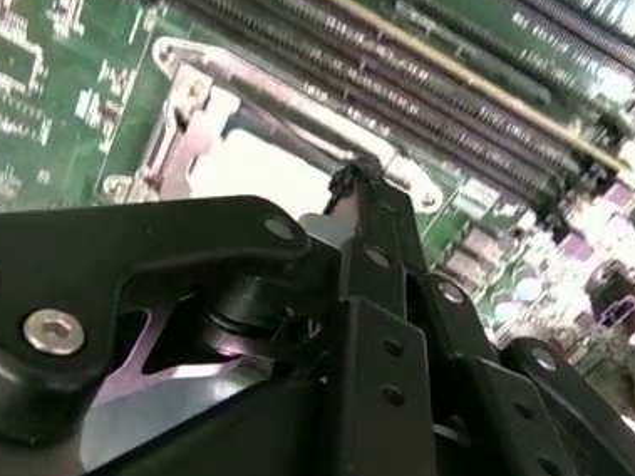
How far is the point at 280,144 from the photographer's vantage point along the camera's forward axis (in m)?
0.211

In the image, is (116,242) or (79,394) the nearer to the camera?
(79,394)

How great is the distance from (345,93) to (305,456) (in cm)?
14.2

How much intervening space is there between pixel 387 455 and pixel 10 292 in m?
0.047

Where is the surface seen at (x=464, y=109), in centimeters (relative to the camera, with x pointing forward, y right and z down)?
(20.0, 4.4, -3.8)

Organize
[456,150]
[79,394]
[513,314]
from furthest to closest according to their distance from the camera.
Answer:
1. [513,314]
2. [456,150]
3. [79,394]

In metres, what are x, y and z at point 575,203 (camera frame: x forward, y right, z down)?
(0.196, 0.076, -0.010)

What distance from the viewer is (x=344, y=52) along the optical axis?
194mm

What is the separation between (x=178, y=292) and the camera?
0.331ft

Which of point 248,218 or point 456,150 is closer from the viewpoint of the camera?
point 248,218

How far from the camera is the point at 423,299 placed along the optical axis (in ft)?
0.409

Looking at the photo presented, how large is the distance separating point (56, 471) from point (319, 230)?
0.241 feet

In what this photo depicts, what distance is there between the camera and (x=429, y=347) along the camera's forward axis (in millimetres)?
113

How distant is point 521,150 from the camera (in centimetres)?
20.2

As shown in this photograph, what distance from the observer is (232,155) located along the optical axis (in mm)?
214

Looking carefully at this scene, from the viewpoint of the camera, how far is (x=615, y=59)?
17.7 cm

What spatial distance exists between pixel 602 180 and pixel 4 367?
170mm

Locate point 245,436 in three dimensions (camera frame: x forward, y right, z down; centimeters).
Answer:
(7.7, -0.8, 2.3)

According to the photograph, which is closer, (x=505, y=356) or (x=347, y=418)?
(x=347, y=418)

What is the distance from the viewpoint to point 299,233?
0.120 m

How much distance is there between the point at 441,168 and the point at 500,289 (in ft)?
0.170

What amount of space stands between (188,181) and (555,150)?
0.118 m

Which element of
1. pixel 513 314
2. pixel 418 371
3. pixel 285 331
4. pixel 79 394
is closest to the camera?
pixel 79 394
